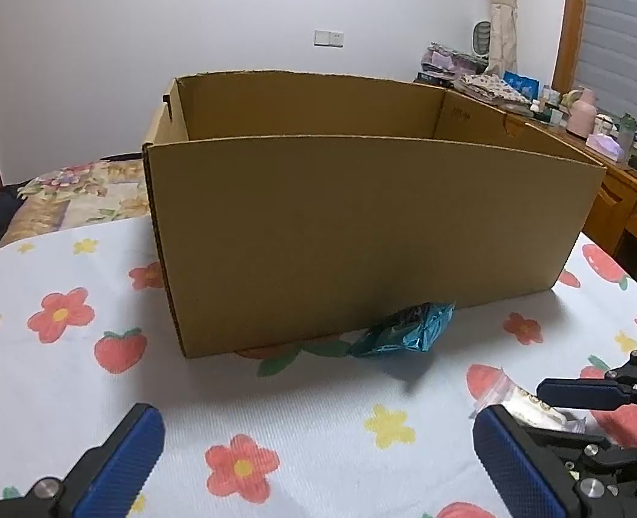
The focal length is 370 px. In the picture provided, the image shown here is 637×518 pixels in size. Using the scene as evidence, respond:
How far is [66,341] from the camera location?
19.2 centimetres

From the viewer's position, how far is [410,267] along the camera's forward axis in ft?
0.671

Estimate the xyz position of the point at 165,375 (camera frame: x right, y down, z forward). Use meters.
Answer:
(-0.084, 0.061, 0.183)

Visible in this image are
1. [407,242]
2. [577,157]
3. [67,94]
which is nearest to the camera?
[407,242]

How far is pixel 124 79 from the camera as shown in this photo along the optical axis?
1.556 meters

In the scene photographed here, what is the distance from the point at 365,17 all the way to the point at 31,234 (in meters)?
1.934

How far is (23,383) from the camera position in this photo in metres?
0.161

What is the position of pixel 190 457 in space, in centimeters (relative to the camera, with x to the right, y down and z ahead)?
(-6.0, 8.9, 14.6)

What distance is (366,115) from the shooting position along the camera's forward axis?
0.381 m

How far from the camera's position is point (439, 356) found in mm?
212

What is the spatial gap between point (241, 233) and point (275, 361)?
80 mm

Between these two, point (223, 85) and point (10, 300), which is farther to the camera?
point (223, 85)

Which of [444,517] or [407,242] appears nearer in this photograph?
[444,517]

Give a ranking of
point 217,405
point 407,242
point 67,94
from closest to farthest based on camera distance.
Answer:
point 217,405 < point 407,242 < point 67,94

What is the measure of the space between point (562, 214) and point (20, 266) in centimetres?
43.6

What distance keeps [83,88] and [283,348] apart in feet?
6.497

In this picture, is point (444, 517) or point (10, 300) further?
point (10, 300)

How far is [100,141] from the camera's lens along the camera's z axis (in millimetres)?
1683

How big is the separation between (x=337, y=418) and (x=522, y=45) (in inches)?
89.97

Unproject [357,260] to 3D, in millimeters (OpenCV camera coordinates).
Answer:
(20, 1, 188)

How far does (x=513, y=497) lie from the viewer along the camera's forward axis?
2.80 inches

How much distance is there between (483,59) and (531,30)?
0.420 meters

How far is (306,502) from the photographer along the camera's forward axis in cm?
13.4
